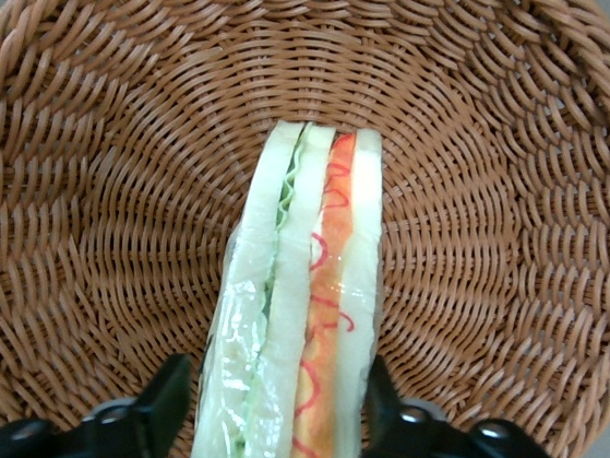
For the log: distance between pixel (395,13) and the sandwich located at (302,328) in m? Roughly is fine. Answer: 0.15 metres
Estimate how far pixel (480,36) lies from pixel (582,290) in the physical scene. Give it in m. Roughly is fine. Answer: 0.12 metres
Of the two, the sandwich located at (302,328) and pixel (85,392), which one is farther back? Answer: pixel (85,392)
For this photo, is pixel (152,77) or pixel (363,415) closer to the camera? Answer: pixel (363,415)
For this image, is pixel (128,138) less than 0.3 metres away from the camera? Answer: yes
